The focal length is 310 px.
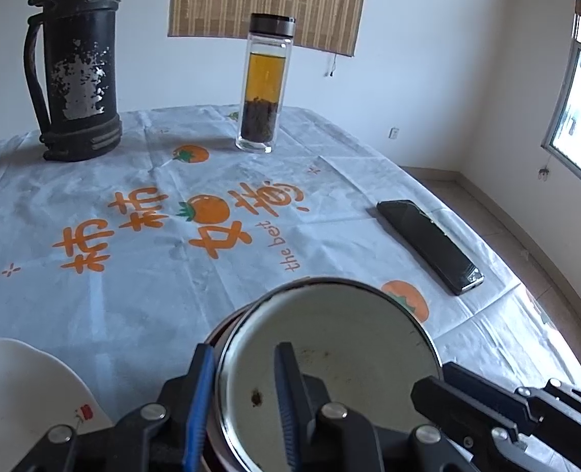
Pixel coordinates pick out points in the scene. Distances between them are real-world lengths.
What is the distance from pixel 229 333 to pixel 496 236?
2.986 meters

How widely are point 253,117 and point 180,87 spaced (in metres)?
1.382

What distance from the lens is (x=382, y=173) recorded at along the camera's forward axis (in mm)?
509

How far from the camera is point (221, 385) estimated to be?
10.9 cm

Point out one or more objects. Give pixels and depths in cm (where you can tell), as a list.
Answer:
- black phone [430, 244]: 35.6 cm
- steel-rimmed bowl [346, 359]: 15.7 cm
- worn black thermos [78, 63]: 29.2 cm
- glass tea bottle [264, 84]

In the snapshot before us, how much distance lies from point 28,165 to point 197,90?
1441mm

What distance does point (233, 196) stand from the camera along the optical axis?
0.351m

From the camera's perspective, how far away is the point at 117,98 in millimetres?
1404

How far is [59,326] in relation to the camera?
0.570 feet

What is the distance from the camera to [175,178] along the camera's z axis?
36.2 centimetres

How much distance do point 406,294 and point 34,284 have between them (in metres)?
0.341

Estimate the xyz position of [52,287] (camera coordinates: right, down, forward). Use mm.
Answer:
(-193, 37, 197)

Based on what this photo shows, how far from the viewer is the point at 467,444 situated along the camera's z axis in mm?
86

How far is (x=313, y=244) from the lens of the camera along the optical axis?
311mm

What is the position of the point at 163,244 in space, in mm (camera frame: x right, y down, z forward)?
(-114, 6, 265)

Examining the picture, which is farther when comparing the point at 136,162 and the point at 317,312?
the point at 136,162

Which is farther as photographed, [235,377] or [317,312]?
[317,312]

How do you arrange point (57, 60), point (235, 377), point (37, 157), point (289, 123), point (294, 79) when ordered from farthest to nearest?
point (294, 79) > point (289, 123) > point (37, 157) > point (57, 60) > point (235, 377)
